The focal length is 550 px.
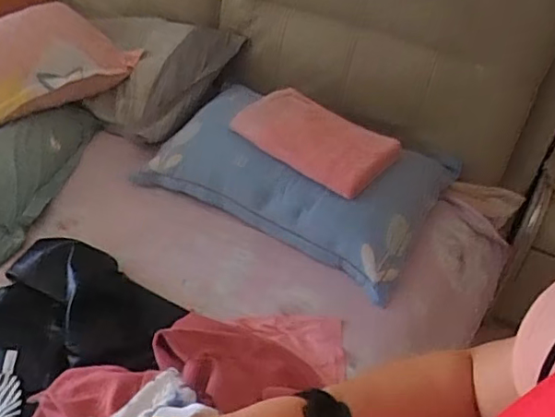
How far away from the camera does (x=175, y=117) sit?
1.702m

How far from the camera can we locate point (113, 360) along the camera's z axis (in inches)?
40.97

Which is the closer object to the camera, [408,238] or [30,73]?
[408,238]

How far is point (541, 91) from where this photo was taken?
155.2 centimetres

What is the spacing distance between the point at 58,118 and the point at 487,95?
119.0 cm

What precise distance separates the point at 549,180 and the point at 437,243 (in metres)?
0.454

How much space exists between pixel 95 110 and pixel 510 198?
4.000 ft

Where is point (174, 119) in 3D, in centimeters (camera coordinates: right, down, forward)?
(-31.5, -27.3, 169.8)

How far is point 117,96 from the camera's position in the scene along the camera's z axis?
5.364 feet

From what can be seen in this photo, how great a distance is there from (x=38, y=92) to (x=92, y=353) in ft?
2.541

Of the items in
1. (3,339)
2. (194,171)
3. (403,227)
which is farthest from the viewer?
(194,171)

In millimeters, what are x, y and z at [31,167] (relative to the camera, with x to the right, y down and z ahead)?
(-608, -102, 1371)

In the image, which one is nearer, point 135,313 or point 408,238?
point 135,313

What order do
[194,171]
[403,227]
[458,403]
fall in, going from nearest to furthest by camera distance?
[458,403] < [403,227] < [194,171]

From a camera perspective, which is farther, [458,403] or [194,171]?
[194,171]

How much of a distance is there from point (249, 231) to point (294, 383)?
1.397ft

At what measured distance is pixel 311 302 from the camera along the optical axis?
1.221 m

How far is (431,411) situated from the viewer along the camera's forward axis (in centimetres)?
41.2

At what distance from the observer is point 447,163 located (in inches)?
62.33

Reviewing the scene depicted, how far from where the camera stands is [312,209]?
1282 mm

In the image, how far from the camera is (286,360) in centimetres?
106.9

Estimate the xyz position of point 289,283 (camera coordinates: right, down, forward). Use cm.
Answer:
(2.6, 17.1, 125.9)

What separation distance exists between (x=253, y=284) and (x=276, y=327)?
0.454 ft
